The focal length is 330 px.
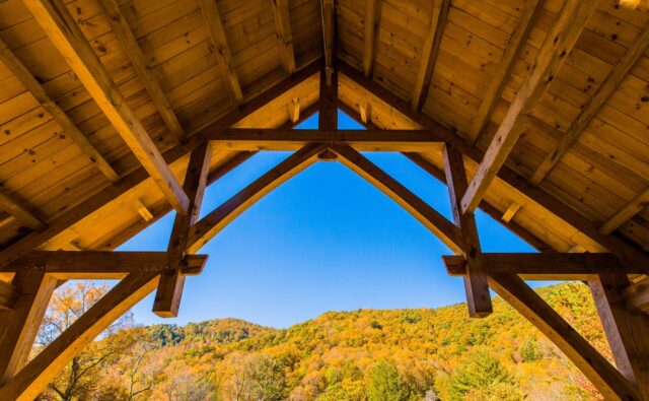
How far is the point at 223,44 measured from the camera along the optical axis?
9.17 ft

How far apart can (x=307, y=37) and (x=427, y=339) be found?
927 inches

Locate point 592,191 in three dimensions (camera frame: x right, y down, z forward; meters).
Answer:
(2.15, -0.07, 2.60)

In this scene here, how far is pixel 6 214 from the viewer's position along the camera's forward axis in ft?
8.32

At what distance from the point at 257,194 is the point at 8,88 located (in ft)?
5.95

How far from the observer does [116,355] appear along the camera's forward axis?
1302 cm

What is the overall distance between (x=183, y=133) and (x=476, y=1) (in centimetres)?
274

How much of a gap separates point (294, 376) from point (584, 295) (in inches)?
705

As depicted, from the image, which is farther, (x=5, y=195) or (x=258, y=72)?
(x=258, y=72)

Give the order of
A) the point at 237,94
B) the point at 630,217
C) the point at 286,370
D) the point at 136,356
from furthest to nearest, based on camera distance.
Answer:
the point at 286,370, the point at 136,356, the point at 237,94, the point at 630,217

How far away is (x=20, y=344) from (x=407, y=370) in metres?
23.7

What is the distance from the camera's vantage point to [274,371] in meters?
22.8

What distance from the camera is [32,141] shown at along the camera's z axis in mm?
2375

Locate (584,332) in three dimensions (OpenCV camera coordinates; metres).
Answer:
(10.13, 5.13, 12.66)

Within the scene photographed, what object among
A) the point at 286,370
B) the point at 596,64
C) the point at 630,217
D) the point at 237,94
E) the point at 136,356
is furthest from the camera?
the point at 286,370

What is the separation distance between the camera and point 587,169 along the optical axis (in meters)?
2.55

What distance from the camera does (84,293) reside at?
41.3 ft

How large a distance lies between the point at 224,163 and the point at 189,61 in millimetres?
1390

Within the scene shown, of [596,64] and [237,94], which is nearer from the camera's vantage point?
[596,64]

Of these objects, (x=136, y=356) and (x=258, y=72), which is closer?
(x=258, y=72)

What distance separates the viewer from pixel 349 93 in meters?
4.18

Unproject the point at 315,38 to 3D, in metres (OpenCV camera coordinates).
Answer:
(-0.10, -1.83, 3.67)

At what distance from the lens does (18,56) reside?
6.59ft
